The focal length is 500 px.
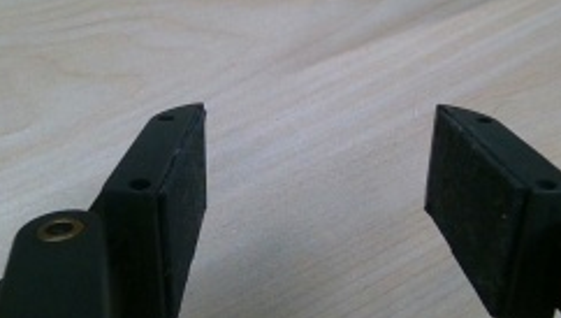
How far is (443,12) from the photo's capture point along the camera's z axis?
18.6 centimetres

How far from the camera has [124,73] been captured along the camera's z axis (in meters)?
0.154

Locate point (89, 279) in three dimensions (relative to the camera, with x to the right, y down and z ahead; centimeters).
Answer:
(-2.2, 1.4, 5.8)

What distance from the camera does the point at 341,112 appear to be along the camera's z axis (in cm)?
15.7

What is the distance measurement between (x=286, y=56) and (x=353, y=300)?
0.264 feet

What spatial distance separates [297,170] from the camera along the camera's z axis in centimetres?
14.5

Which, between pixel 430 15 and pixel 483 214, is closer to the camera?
pixel 483 214

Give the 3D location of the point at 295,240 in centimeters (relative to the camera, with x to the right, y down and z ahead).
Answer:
(0.4, 2.2, 13.5)

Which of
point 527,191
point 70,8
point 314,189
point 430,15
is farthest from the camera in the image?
point 430,15

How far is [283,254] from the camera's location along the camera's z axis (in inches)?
5.21

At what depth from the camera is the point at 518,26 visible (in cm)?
18.8

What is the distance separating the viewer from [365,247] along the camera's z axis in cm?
13.6

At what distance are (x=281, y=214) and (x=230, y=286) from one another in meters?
0.024

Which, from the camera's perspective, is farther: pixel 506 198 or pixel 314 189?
pixel 314 189

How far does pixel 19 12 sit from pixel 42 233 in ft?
0.396

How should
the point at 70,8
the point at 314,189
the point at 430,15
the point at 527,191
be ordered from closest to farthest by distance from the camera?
the point at 527,191
the point at 314,189
the point at 70,8
the point at 430,15

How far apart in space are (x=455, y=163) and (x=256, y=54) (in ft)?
0.316

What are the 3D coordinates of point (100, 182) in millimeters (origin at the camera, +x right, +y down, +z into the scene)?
(-48, 6, 135)

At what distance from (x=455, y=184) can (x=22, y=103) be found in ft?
0.398

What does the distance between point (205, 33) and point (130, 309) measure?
4.31 inches

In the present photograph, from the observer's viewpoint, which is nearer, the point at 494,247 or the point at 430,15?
the point at 494,247

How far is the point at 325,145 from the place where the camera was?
0.493 feet

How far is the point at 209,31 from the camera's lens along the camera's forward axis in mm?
166
